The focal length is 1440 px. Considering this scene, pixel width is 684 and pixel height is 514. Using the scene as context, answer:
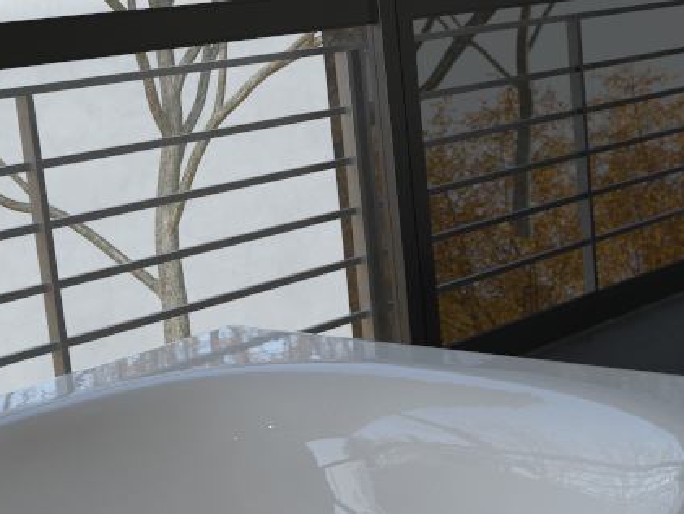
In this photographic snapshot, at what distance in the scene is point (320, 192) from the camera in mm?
5603

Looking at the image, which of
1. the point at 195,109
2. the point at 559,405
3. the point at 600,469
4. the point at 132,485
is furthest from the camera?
the point at 195,109

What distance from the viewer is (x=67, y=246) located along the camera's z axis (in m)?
4.70

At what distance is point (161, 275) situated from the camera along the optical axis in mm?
19159

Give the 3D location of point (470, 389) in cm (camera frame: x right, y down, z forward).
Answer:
(18, 19, 204)

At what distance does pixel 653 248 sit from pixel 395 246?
74 cm

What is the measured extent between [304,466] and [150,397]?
0.26 metres

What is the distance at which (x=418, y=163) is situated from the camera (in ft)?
12.3

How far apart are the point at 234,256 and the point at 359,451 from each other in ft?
10.3

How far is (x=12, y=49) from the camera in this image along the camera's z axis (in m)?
2.91

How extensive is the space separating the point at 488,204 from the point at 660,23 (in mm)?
659

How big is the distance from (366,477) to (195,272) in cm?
303

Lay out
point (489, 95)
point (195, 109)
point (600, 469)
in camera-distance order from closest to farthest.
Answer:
point (600, 469) → point (489, 95) → point (195, 109)

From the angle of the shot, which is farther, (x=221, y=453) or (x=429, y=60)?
(x=429, y=60)

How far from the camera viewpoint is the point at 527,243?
11.7ft

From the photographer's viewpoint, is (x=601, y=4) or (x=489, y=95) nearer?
(x=601, y=4)

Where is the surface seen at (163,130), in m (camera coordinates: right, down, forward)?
(-2.22, -1.56, 17.86)

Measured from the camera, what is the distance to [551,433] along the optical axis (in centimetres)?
189

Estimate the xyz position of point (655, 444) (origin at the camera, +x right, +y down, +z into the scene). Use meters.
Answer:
(0.38, 0.23, 1.73)

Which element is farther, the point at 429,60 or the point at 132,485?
the point at 429,60

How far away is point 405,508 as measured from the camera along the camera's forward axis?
206cm

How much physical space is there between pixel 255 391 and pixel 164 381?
145 mm

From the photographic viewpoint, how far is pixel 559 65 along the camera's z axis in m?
3.40
